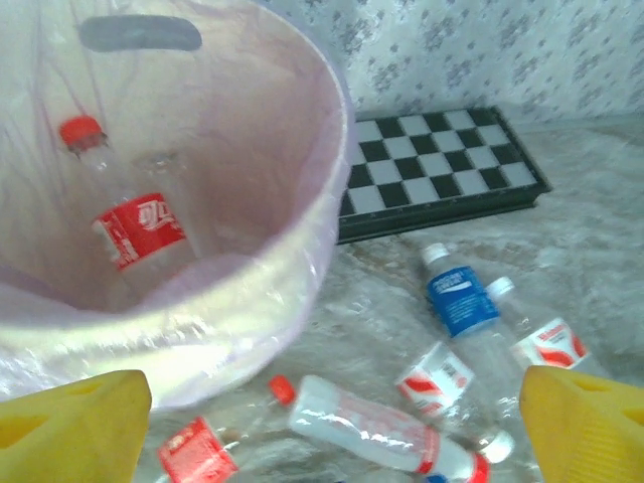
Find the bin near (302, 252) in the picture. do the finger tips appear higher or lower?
Lower.
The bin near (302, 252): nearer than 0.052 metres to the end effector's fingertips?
No.
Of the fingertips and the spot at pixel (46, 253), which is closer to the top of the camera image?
The spot at pixel (46, 253).
